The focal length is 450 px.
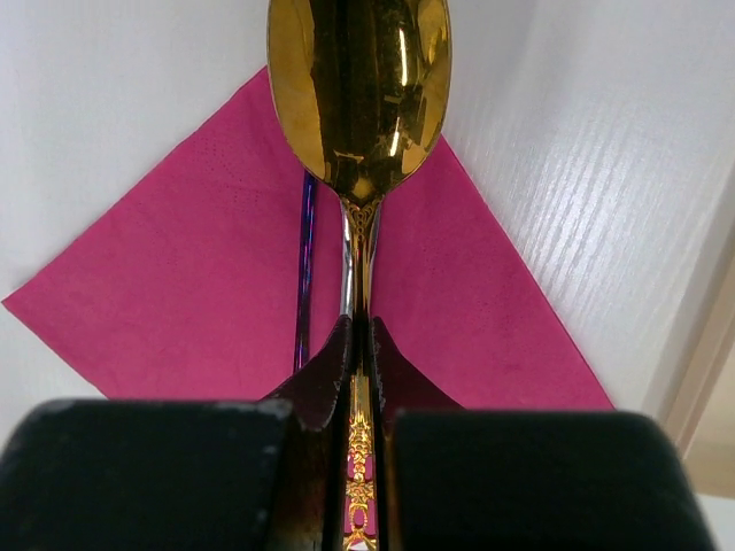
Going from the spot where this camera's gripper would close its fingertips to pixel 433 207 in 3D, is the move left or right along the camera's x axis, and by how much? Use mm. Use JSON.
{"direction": "right", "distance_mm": 26}

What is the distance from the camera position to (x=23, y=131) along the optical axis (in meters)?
0.175

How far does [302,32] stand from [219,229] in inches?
3.87

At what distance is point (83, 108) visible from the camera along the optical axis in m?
0.169

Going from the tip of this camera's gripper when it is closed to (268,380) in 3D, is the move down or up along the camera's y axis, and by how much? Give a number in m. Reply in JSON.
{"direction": "down", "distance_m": 0.030}

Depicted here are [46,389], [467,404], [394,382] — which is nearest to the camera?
[394,382]

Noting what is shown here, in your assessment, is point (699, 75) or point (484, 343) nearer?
point (699, 75)

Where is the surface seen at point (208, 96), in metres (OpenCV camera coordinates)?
(-0.058, -0.064, 0.161)

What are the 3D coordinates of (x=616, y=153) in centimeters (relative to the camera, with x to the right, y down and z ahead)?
(8.3, -4.1, 14.9)

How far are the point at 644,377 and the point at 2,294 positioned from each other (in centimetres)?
28.5

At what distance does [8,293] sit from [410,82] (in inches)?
8.36

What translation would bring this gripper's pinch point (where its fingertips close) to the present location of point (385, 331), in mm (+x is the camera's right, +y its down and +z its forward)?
(7, -2, -19)

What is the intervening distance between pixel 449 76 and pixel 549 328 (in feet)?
0.364

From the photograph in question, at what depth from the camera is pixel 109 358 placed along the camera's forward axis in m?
0.212

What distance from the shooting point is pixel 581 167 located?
153 mm

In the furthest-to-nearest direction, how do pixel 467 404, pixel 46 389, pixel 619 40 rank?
pixel 46 389, pixel 467 404, pixel 619 40

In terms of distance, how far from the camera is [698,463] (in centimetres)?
17.3

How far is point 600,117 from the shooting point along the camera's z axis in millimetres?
146

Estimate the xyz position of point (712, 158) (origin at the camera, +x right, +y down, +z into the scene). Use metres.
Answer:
(0.113, -0.038, 0.146)

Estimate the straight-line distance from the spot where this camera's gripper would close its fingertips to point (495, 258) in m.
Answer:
0.058

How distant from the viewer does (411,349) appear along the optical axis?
188mm

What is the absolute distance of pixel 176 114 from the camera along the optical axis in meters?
0.165

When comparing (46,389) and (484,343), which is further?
(46,389)

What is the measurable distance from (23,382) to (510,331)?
9.46 inches

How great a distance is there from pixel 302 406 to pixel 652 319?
0.151 metres

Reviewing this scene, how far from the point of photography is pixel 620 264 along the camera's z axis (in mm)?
163
